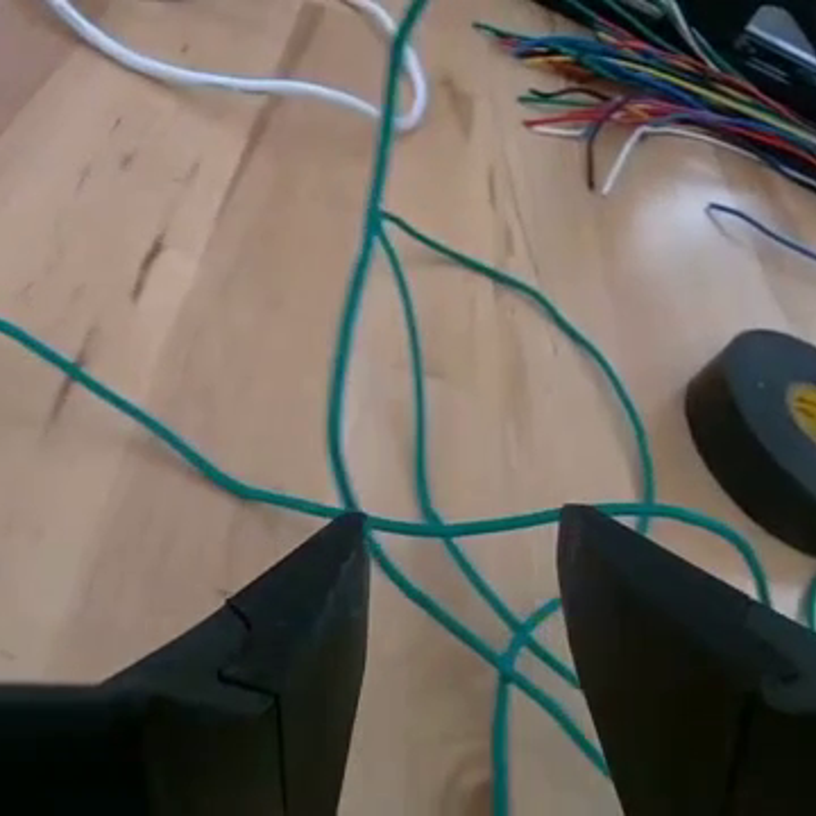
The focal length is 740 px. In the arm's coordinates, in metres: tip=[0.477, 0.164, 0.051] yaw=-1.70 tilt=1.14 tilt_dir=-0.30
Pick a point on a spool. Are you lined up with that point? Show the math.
Spool: at (803, 443)
Going straight down, the gripper lands at: (369, 674)
Error right in the picture ≈ 0.124 m
Error up in the picture ≈ 0.080 m
Picture right, in the arm's axes = (cos(yaw), sin(yaw)) = (cos(-1.70), sin(-1.70)) = (-0.129, -0.992)
Picture up, in the arm's axes = (-sin(yaw), cos(yaw)) = (0.992, -0.129)
Move = error right * picture right + error up * picture up = 0.124 * (-0.129, -0.992) + 0.080 * (0.992, -0.129) = (0.063, -0.133) m
New position = tip + move = (0.477, 0.164) + (0.063, -0.133) = (0.540, 0.031) m
Length of the move = sqrt(0.063^2 + (-0.133)^2) = 0.147 m
Lined up (within 0.02 m)? 0.147 >= 0.02, so no
